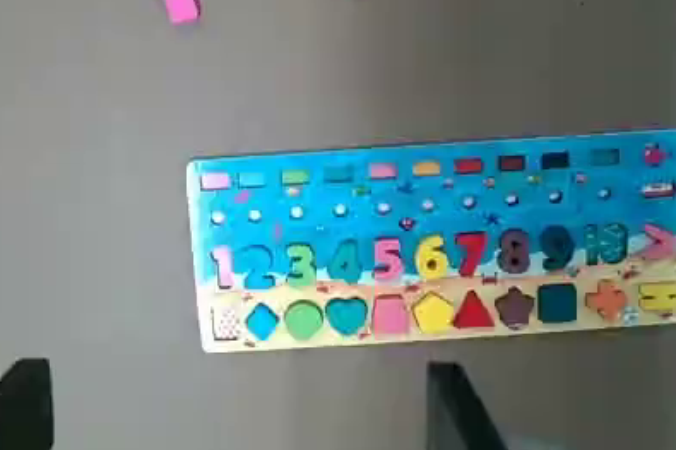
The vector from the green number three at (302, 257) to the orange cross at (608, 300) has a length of 28.3 cm.
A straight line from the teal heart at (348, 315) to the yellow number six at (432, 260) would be 9.1 cm long.
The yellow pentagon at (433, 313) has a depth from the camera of 60.5 cm.
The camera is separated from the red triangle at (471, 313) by 60.6 cm.
